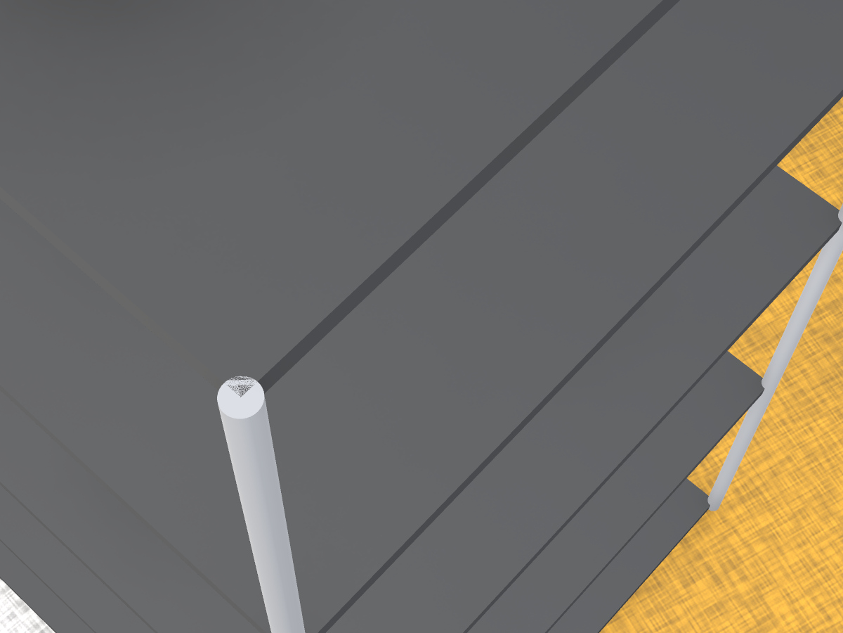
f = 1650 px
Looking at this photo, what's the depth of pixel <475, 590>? ~23.8 in
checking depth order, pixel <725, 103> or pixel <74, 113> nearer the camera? pixel <74, 113>
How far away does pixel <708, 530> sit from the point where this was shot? ~38.0 in
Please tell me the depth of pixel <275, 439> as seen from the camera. ~17.9 in
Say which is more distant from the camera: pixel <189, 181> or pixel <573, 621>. pixel <573, 621>
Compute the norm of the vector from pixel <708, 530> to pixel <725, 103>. ~19.7 in
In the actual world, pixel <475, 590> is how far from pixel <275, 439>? ~6.8 in
